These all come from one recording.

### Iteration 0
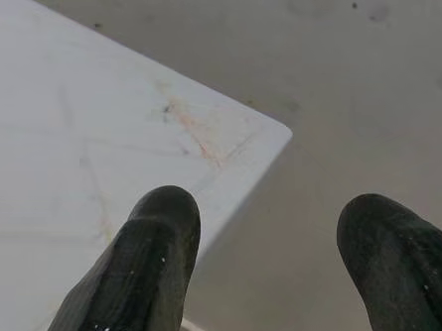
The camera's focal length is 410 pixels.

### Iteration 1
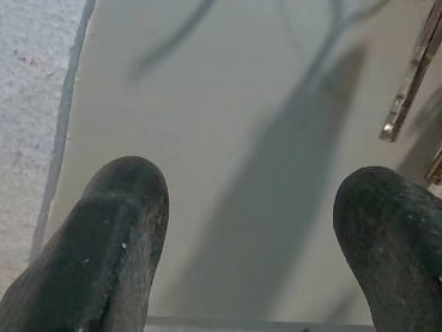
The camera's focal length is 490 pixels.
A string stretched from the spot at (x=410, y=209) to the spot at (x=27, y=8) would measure 6 inches.
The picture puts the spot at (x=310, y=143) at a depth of 8 inches.
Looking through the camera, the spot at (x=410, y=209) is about 3 inches away.
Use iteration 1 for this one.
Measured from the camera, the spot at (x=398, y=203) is 3 inches away.
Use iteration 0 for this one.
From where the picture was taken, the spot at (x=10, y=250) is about 8 inches away.
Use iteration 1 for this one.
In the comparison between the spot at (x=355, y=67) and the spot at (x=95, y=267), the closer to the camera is the spot at (x=95, y=267).
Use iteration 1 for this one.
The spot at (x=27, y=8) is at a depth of 6 inches.
